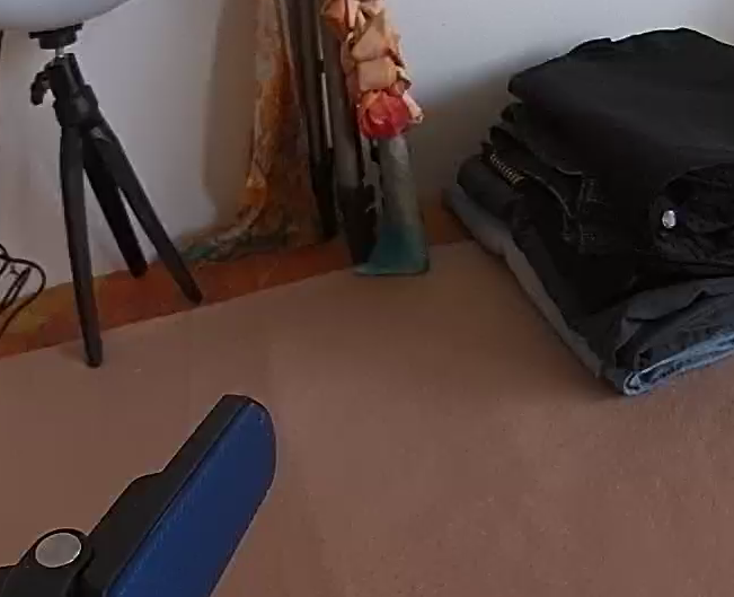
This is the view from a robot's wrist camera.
Prompt: Depth estimate for the spot at pixel [27, 384], please. I need it in millimetres. Just the number.
Response: 472

Prompt: What's the range from the camera to the spot at pixel [200, 211], in millimetres? Just the number.
Response: 577

Prompt: Range to the spot at pixel [343, 345], in millimetres? Just the number.
Response: 466

Prompt: Measure the straight-line distance from the spot at pixel [610, 9] to the spot at pixel [592, 187]. I need it in millimetres. Just the number.
Response: 285

